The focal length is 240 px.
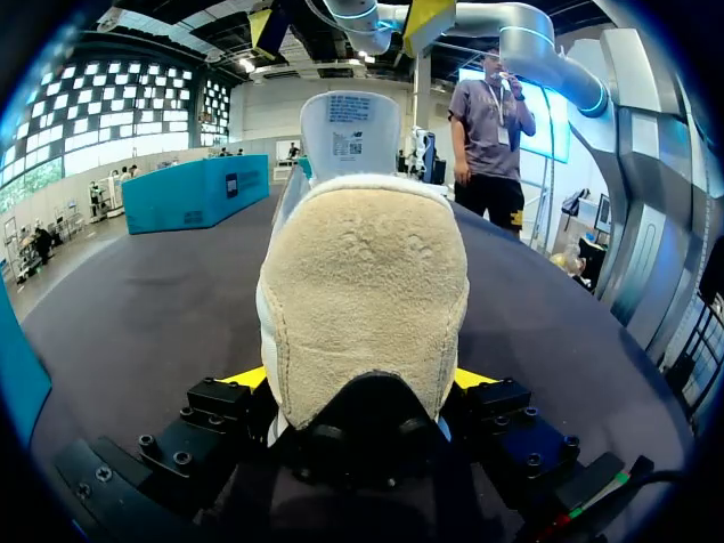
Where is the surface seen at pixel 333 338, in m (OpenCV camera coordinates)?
(-0.008, 0.019, 0.066)

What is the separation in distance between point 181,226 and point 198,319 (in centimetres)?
35.5

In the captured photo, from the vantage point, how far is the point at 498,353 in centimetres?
16.0

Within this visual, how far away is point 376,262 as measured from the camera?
65 millimetres

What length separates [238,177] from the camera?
0.50 metres

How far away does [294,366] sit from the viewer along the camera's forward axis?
0.219 feet

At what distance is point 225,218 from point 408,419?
0.54 meters

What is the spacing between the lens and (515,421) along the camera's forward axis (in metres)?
0.06

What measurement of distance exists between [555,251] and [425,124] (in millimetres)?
3844

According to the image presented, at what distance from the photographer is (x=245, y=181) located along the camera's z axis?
1.769 feet

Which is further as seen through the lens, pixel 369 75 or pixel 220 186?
pixel 369 75

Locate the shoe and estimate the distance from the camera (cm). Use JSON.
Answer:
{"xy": [363, 293], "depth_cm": 6.6}

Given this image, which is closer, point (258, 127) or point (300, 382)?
point (300, 382)

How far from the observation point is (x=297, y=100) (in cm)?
508.0

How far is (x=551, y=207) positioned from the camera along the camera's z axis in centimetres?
226.5

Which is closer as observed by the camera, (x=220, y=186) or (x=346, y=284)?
(x=346, y=284)

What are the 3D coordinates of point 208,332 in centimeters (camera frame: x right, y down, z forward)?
(-12.4, 4.9, 16.1)

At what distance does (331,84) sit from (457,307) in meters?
6.96
